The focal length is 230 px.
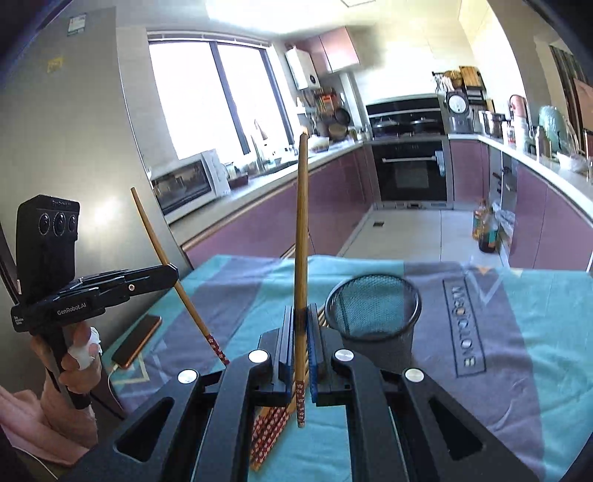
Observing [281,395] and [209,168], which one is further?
[209,168]

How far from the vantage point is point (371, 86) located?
2027mm

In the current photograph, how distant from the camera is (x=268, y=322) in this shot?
0.34 m

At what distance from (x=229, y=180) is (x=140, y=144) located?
56.8 centimetres

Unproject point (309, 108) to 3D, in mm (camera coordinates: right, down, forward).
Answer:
(121, -1596, 2067)

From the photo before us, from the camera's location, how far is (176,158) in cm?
112.3

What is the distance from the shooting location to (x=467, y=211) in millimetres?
1785

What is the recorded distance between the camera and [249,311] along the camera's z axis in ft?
1.23

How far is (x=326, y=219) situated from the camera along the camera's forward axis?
1.50 metres

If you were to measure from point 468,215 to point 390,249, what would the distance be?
99.1 centimetres

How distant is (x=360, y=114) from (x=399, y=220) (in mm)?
1372

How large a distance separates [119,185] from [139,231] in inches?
5.30

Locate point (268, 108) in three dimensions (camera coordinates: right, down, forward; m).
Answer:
(-0.291, -1.481, 1.914)

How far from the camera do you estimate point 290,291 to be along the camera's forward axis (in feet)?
1.26

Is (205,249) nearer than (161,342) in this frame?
No

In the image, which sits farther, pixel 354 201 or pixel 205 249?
pixel 354 201

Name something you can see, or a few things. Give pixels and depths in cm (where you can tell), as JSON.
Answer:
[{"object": "tall steel fridge", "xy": [67, 148]}, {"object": "phone", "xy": [137, 341], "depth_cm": 35.4}, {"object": "black mesh cup", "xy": [374, 315]}]

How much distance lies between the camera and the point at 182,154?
49.17 inches
